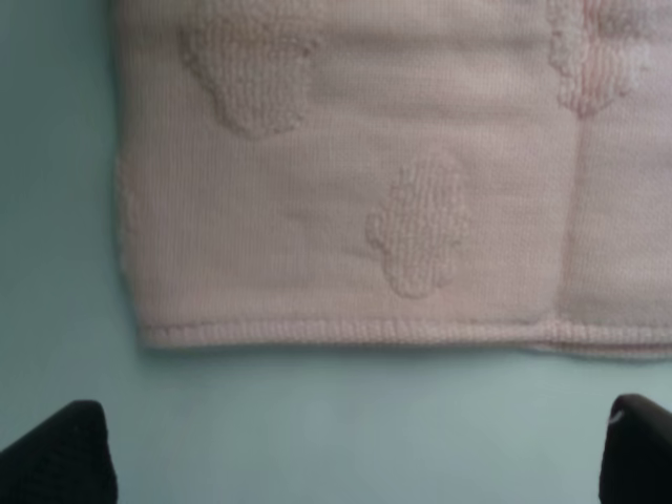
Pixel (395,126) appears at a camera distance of 161 mm.
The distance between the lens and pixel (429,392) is 182 mm.
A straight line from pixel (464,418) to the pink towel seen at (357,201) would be 71 mm long.
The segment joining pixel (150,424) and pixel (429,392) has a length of 80 mm.
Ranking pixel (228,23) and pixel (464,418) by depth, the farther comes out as pixel (464,418).
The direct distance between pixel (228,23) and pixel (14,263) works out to 86 mm.
